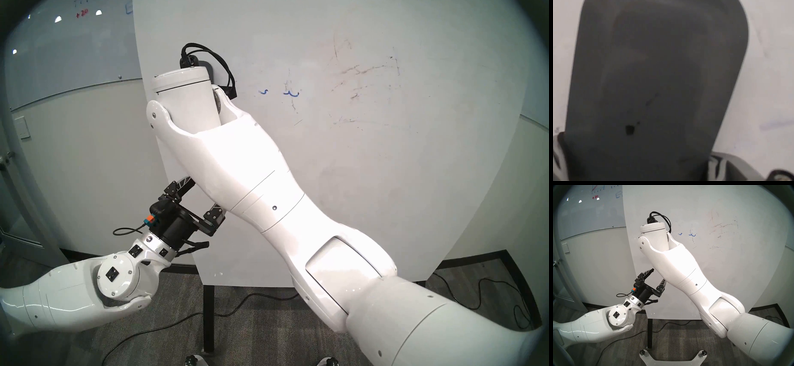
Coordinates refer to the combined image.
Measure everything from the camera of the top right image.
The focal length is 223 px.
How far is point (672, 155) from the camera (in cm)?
9.2
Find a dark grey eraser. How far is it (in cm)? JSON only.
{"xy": [657, 92], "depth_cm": 8.6}
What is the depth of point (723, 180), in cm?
8.1
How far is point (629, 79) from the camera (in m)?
0.085
